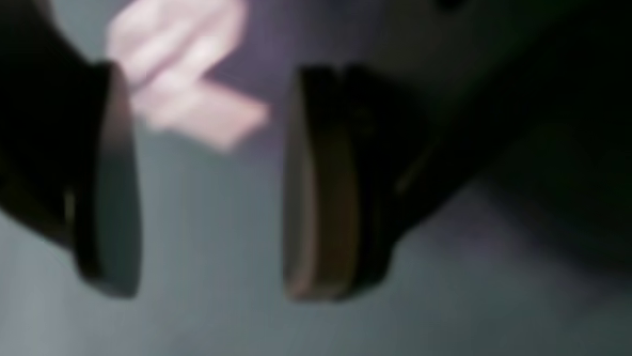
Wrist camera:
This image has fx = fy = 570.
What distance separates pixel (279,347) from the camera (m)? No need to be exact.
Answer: 0.21
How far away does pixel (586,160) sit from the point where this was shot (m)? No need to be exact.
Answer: 0.19
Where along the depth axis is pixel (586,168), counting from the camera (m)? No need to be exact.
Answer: 0.19
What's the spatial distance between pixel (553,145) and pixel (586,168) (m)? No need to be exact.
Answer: 0.01
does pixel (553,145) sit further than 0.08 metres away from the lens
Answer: yes
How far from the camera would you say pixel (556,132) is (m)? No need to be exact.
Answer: 0.19
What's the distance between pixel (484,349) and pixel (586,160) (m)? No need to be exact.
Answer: 0.07
